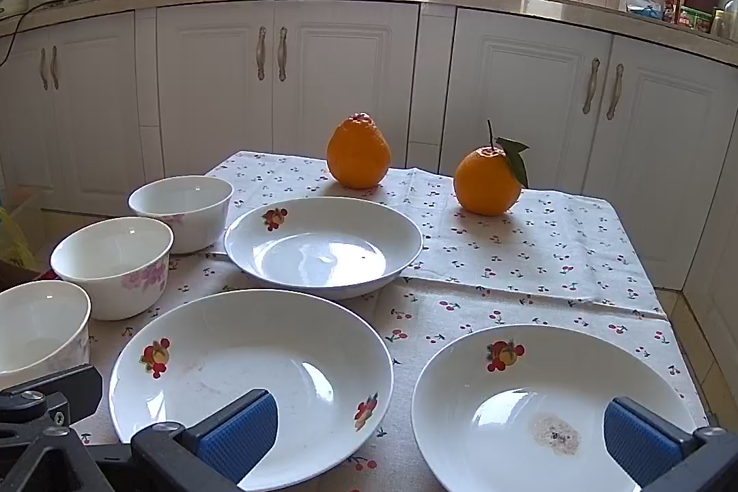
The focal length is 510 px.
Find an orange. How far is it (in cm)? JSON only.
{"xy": [358, 155], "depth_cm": 61.1}
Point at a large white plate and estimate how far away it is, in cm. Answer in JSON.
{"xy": [506, 426], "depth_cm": 32.0}
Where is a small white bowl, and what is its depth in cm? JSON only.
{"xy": [161, 201], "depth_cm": 47.4}
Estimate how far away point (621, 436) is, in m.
0.118
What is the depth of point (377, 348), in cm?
33.3
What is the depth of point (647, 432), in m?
0.105
